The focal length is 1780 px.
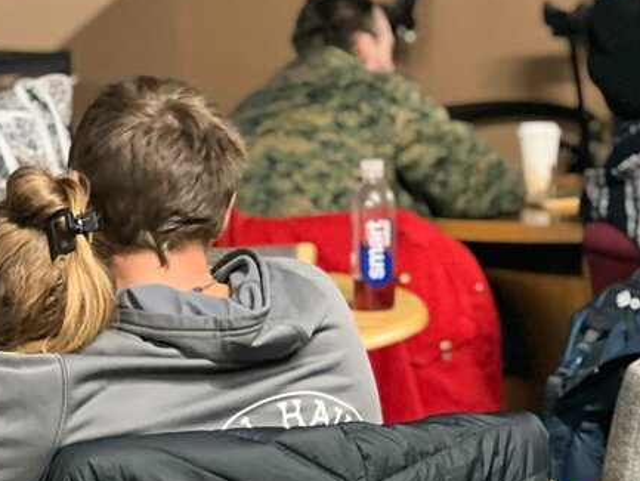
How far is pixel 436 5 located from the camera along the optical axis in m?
4.36

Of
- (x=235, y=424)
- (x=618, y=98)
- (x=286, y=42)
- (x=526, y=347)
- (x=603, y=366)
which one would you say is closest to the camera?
(x=235, y=424)

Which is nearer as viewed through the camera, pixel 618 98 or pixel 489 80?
pixel 618 98

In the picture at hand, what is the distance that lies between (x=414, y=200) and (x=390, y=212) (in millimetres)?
521

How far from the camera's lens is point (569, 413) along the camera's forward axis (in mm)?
2448

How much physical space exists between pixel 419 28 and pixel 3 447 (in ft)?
9.31

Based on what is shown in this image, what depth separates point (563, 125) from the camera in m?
4.16

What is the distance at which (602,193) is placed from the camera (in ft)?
10.7

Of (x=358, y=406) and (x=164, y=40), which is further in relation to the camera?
(x=164, y=40)

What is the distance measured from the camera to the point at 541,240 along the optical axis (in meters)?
3.59

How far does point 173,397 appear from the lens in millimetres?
1820

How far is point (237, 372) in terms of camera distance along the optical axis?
188 cm

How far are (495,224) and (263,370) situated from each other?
1.82 m

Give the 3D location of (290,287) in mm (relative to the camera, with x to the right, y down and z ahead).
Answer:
(-33, 53, 2007)

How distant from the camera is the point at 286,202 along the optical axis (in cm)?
354

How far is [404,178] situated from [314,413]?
1.84m

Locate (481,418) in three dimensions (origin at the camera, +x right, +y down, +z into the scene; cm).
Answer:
(16, 18, 181)

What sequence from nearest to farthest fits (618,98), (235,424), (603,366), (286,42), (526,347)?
(235,424) < (603,366) < (618,98) < (526,347) < (286,42)

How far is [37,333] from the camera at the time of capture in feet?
5.83

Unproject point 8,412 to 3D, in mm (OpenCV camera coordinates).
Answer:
(-298, 164, 1706)

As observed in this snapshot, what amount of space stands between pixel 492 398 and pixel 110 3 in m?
1.86

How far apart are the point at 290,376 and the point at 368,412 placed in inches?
5.8

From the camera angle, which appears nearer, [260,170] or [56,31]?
[260,170]
